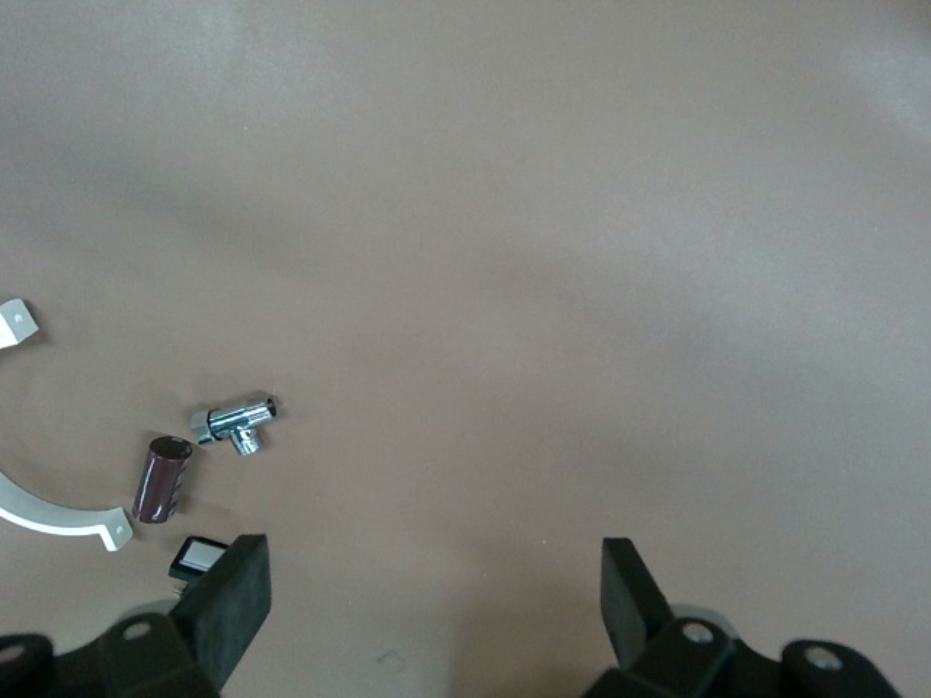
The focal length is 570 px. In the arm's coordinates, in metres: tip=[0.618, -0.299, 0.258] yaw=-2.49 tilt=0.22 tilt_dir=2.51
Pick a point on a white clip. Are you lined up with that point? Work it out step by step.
White clip: at (42, 511)
Spot straight below the gripper: (432, 335)
Gap right in the image ≈ -0.308 m
Gap up in the image ≈ -0.129 m
Image right, in the arm's axes = (cos(yaw), sin(yaw)) = (cos(-2.49), sin(-2.49)) = (-0.795, -0.606)
Image up, in the arm's axes = (-sin(yaw), cos(yaw)) = (0.606, -0.795)
Move = gap right × image right + gap up × image up = -0.308 × (-0.795, -0.606) + (-0.129) × (0.606, -0.795) = (0.167, 0.289) m
Target = tip + move = (0.618, -0.299) + (0.167, 0.289) = (0.785, -0.010) m
Length of the move = √(0.167² + 0.289²) = 0.334 m
Lined up (within 0.02 m)? 0.334 ≥ 0.02, so no
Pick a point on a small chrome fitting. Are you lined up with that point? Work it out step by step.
Small chrome fitting: at (234, 422)
Spot straight below the gripper: (432, 335)
Gap right in the image ≈ -0.147 m
Gap up in the image ≈ -0.055 m
Image right, in the arm's axes = (cos(yaw), sin(yaw)) = (cos(-2.49), sin(-2.49)) = (-0.795, -0.606)
Image up, in the arm's axes = (-sin(yaw), cos(yaw)) = (0.606, -0.795)
Move = gap right × image right + gap up × image up = -0.147 × (-0.795, -0.606) + (-0.055) × (0.606, -0.795) = (0.084, 0.133) m
Target = tip + move = (0.618, -0.299) + (0.084, 0.133) = (0.702, -0.166) m
Length of the move = √(0.084² + 0.133²) = 0.157 m
Lined up (within 0.02 m)? 0.157 ≥ 0.02, so no
